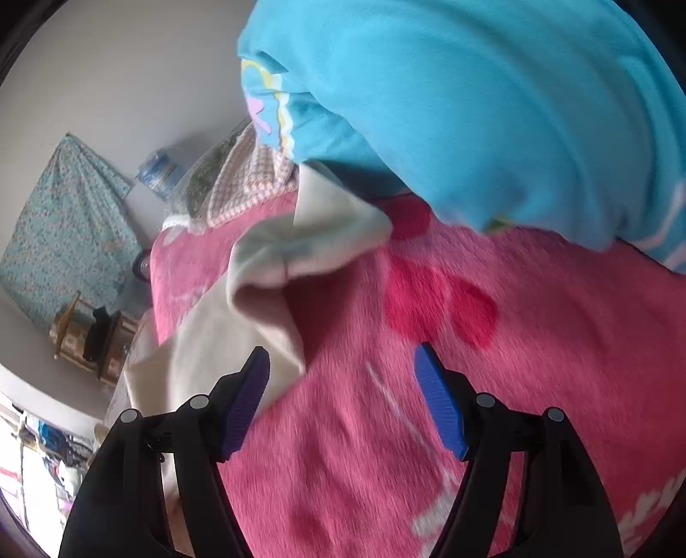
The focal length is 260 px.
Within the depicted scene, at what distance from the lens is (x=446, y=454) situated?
0.093m

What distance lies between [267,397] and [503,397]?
5.49 inches

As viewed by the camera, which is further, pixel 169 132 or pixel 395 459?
pixel 169 132

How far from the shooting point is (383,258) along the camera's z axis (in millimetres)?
173

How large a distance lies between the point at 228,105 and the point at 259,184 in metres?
1.734

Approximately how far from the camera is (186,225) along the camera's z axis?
1.379 feet

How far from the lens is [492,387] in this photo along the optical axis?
10.0 centimetres

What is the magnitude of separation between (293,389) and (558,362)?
0.148 metres

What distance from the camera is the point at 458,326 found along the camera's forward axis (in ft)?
0.410

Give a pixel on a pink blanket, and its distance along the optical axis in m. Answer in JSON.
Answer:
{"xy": [543, 343], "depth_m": 0.094}

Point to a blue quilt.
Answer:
[492,107]

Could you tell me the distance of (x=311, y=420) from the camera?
135 millimetres

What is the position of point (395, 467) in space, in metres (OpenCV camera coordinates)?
(0.026, 0.086, 0.100)

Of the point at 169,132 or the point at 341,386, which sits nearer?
the point at 341,386

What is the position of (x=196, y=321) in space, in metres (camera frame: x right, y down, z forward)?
(-0.151, 0.039, 0.248)

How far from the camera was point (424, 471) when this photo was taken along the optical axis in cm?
9.3

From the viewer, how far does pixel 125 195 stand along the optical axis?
1.258 m

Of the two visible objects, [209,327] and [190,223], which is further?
[190,223]

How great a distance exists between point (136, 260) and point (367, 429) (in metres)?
1.831
